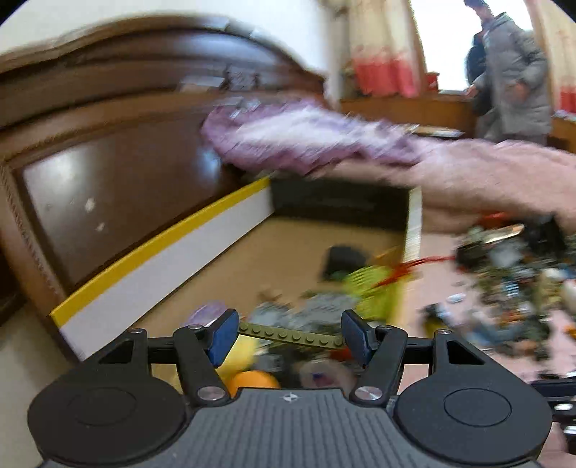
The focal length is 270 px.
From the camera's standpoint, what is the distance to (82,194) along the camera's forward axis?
12.55 inches

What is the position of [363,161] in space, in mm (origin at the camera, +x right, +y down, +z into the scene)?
(142, -179, 500)

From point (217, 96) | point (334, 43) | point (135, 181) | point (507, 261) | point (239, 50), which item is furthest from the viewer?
point (334, 43)

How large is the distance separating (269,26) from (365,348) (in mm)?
1721

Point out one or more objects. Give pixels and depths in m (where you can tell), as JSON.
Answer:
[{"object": "orange ball", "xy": [254, 379], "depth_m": 0.191}, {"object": "long olive-green studded building-brick strip", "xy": [289, 333]}, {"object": "grey padded coat", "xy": [514, 71]}]

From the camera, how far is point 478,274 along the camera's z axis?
1.100ft

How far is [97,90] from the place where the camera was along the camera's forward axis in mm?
386

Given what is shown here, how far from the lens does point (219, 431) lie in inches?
1.84

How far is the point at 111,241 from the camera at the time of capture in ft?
1.15

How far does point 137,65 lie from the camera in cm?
46.1

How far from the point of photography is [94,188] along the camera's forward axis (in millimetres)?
337

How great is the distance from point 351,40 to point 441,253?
2551 millimetres

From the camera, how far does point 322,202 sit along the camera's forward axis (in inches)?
21.40

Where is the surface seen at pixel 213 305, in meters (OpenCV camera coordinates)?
(-0.101, 0.070, 0.333)

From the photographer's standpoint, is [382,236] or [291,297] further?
[382,236]

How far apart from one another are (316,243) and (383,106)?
6.823ft

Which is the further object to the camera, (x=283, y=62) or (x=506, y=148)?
(x=283, y=62)

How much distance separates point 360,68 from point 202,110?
2.15 metres
